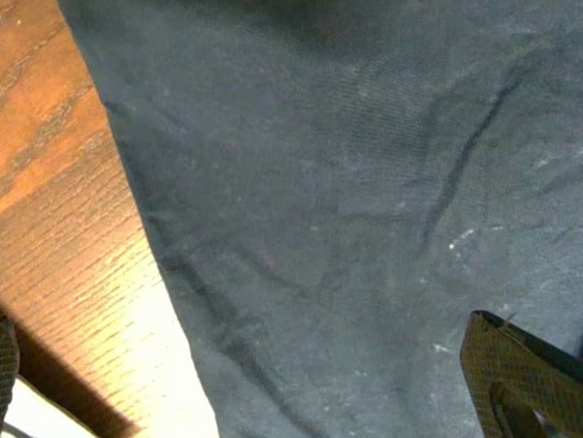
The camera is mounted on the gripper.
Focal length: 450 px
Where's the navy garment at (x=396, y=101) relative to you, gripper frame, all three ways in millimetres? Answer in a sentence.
Travel 60 mm to the right, 29 mm up and 96 mm forward.
